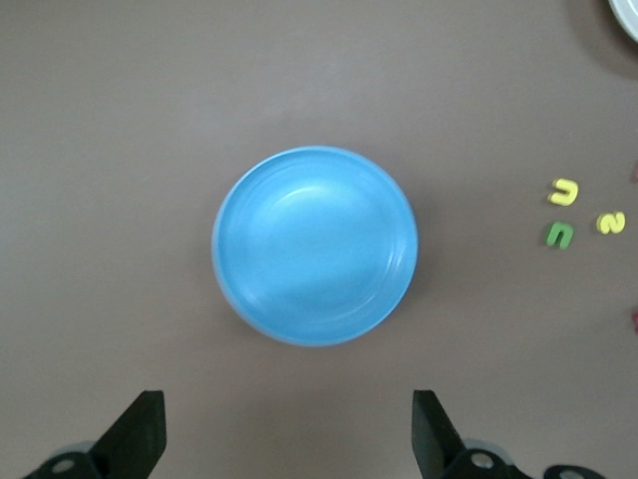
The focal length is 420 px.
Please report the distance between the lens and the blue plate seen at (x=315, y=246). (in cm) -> About 42.6 cm.
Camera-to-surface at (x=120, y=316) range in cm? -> About 44.4 cm.
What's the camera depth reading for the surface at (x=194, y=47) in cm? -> About 39.4 cm.
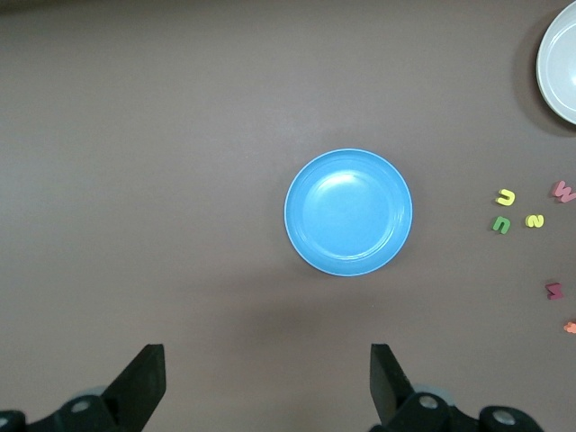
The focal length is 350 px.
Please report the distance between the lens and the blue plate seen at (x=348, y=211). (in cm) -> About 55.5 cm.
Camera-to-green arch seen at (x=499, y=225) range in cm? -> About 55.7 cm.
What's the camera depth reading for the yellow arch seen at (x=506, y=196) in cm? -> About 55.3 cm.
